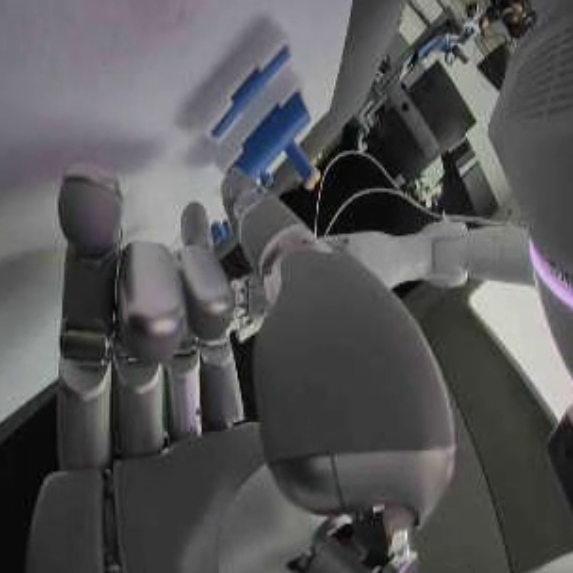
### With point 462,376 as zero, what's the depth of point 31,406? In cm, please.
Roughly -185.5 cm.

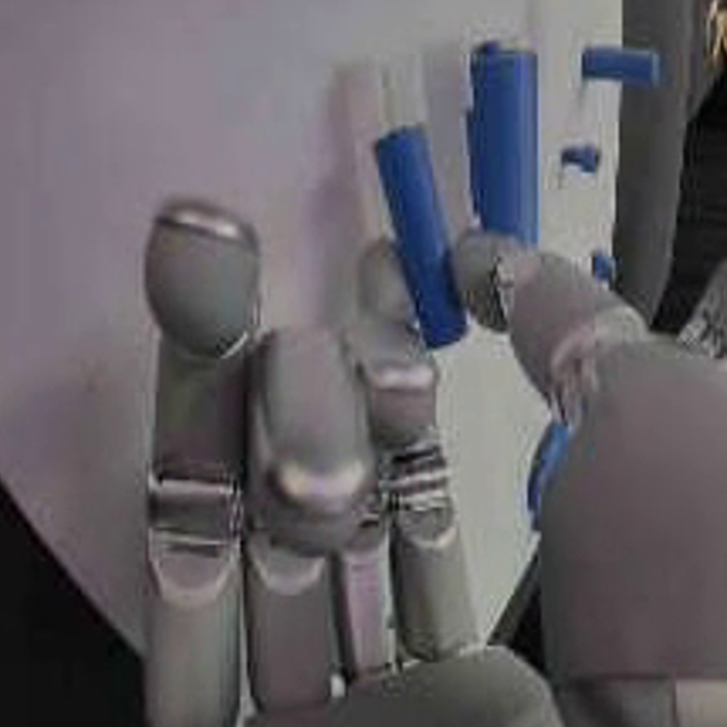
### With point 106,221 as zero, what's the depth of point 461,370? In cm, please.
Roughly 11.3 cm.

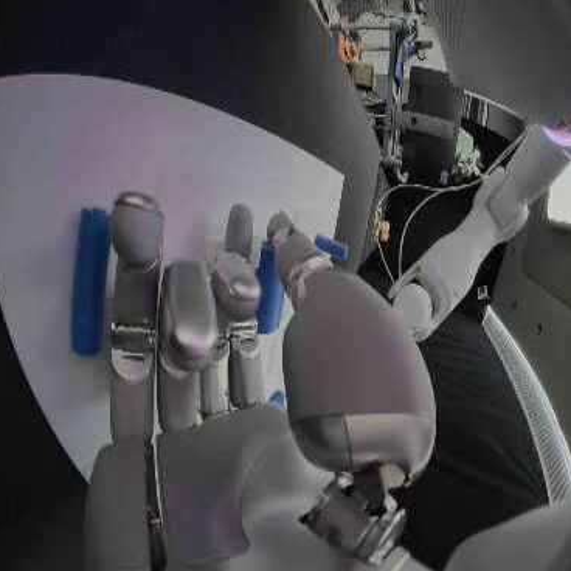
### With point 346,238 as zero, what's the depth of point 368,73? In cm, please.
Roughly 49.5 cm.

